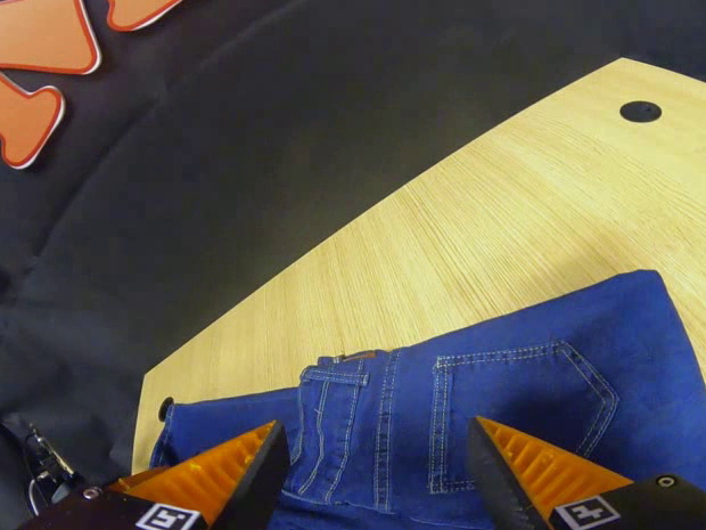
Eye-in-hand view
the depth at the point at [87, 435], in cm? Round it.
Roughly 62 cm from the viewpoint.
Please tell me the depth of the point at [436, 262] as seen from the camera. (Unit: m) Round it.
Around 0.37 m.
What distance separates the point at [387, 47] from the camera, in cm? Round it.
About 32 cm from the camera.
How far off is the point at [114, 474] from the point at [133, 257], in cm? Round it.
My estimate is 78 cm.
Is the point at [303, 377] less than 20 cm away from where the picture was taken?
No.
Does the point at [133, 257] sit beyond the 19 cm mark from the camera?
Yes.
